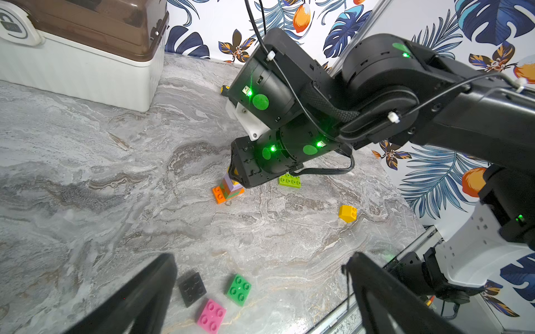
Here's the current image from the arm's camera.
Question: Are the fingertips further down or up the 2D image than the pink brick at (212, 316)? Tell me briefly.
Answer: The fingertips are further up in the 2D image.

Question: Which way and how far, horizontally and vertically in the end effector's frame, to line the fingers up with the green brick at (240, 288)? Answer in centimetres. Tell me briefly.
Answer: You'd move 3.7 centimetres left and 23.0 centimetres down.

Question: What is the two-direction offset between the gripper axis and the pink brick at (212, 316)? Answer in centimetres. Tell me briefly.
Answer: You'd move 7.5 centimetres left and 23.5 centimetres down.

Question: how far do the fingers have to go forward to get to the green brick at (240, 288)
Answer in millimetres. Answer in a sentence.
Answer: The green brick at (240, 288) lies ahead of the gripper tips, along the gripper axis, by 122 millimetres.

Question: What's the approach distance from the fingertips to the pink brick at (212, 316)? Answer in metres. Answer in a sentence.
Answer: The gripper's remaining advance to be level with the pink brick at (212, 316) is 0.087 metres.

